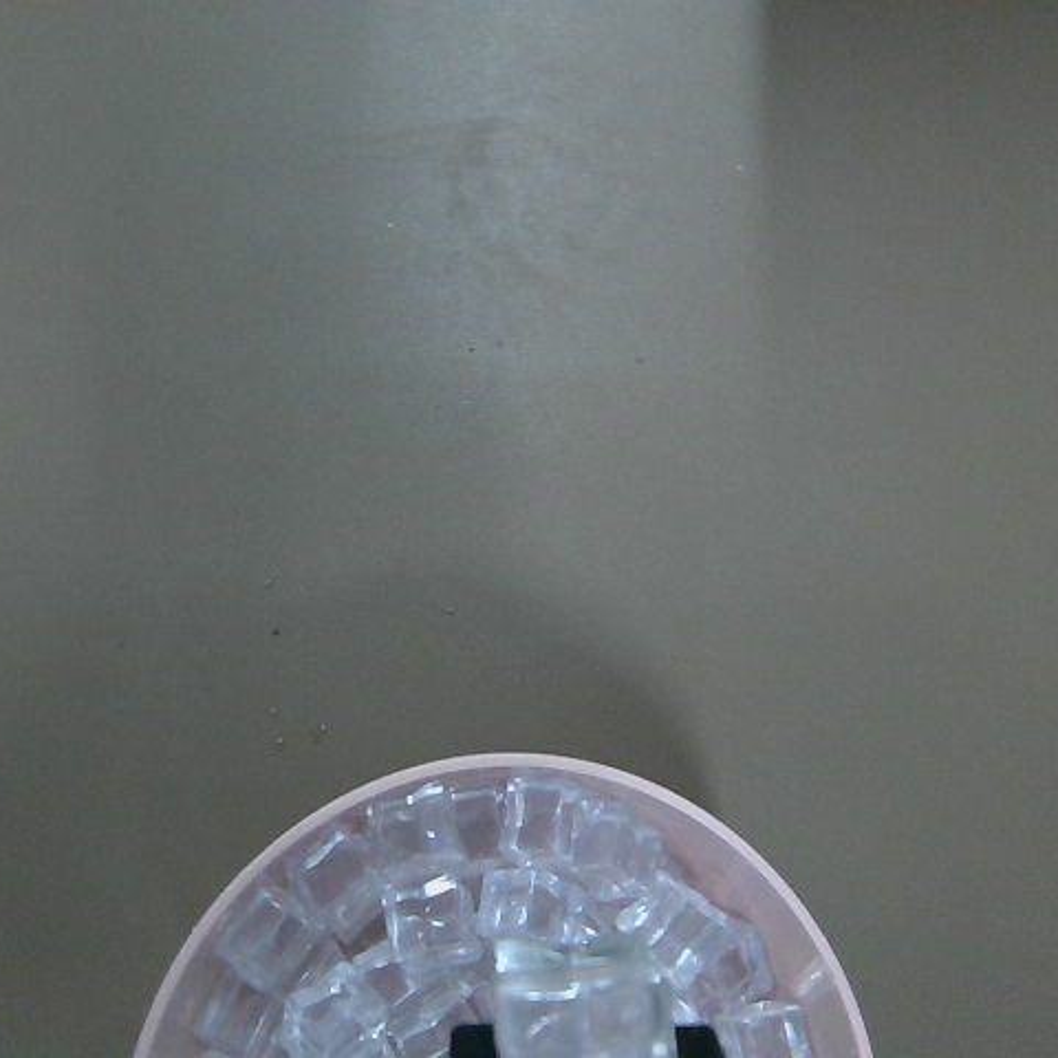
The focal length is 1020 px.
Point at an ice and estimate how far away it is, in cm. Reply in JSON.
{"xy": [270, 937], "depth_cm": 28.6}
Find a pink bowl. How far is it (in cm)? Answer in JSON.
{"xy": [726, 869], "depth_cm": 29.1}
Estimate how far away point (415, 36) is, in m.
0.411
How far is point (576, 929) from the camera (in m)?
0.303
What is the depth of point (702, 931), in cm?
30.4
